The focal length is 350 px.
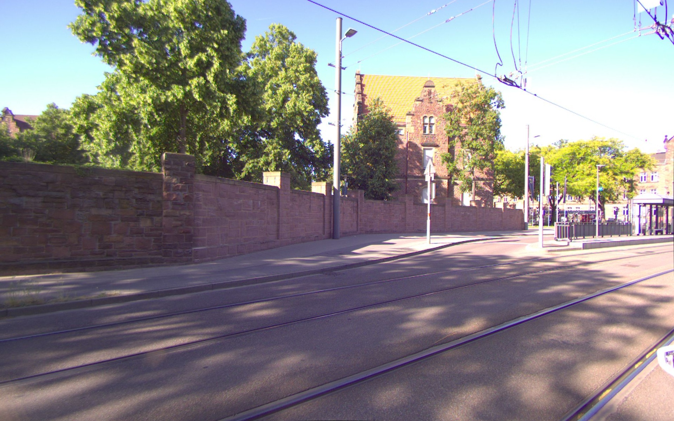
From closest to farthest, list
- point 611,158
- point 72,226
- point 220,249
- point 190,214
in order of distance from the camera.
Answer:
point 72,226 < point 190,214 < point 220,249 < point 611,158

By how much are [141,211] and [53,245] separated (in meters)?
1.83

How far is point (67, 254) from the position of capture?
7728 mm

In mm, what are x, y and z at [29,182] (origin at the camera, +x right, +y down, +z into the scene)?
(-6614, -626, 7377)

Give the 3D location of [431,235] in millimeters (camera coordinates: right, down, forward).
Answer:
(5357, 1273, 20160)

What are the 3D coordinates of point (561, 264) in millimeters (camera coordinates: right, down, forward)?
(6977, 1538, 10846)

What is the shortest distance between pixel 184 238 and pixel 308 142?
29.1m

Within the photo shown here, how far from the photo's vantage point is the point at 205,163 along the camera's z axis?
36695mm

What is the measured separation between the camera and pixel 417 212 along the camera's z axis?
25362mm

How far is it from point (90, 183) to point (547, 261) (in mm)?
13097

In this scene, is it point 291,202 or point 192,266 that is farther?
point 291,202

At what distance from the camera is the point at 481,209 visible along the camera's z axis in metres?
31.5

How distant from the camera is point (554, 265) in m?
10.4

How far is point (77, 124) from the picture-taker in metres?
16.5

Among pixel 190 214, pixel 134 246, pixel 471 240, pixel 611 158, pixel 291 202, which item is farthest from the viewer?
pixel 611 158

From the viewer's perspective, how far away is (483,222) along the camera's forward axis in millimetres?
31731

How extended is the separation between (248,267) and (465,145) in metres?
41.4

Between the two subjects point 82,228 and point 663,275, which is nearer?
point 82,228

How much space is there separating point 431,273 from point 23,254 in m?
9.21

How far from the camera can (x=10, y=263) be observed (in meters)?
7.16

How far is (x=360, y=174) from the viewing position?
26830 millimetres

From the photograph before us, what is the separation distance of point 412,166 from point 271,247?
34063 millimetres

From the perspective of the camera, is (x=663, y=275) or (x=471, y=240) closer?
(x=663, y=275)
